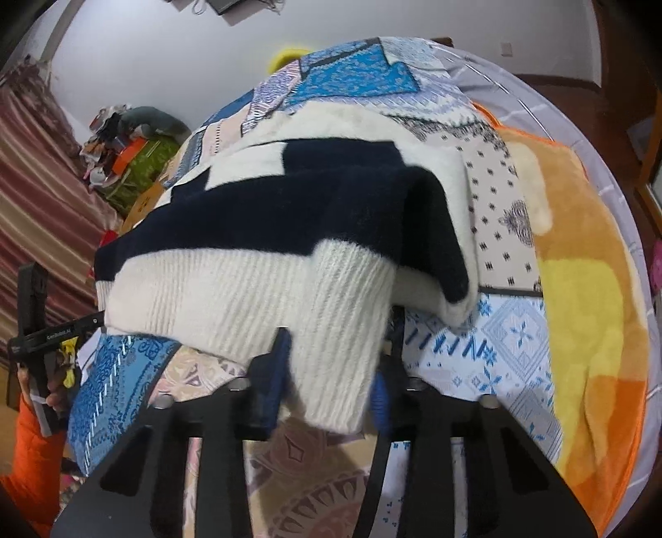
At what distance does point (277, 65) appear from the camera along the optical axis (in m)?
1.05

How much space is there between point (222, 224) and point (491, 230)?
0.21 meters

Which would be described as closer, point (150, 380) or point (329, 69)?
point (150, 380)

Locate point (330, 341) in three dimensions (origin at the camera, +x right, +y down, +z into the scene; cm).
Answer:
(0.3, 2.6, 9.6)

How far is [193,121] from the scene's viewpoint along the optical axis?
1353mm

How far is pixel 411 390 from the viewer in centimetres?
7.4

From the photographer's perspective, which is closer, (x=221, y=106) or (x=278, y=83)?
(x=278, y=83)

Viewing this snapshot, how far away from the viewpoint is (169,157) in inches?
55.00

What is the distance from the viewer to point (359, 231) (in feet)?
0.33

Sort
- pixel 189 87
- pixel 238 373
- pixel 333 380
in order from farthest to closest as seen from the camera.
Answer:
pixel 189 87
pixel 238 373
pixel 333 380

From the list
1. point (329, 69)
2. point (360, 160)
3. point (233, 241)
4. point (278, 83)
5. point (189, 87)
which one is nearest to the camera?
point (233, 241)

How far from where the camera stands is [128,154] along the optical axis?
3.649 feet

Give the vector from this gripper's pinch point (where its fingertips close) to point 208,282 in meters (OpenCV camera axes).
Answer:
(-0.068, -0.032, 0.010)

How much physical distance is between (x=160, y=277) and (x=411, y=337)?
17.2 centimetres

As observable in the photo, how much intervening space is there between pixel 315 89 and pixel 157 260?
433mm

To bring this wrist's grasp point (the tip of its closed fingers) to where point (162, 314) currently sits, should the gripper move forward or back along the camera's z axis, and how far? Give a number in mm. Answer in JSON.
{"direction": "forward", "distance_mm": 21}

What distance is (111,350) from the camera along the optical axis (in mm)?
164

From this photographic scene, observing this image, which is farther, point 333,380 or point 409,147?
point 409,147

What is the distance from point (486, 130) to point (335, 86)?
304 millimetres

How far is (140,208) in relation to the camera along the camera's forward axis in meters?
0.78

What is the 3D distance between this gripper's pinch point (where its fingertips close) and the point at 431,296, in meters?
0.07

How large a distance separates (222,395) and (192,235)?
0.379 feet

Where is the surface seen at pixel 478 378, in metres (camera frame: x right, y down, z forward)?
(0.094, 0.063, 0.125)

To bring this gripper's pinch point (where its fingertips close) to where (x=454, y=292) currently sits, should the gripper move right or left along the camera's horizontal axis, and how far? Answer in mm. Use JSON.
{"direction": "right", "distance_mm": 70}

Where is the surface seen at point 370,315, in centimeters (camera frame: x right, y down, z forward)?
(1.8, 1.6, 9.8)

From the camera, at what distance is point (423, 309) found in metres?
0.14
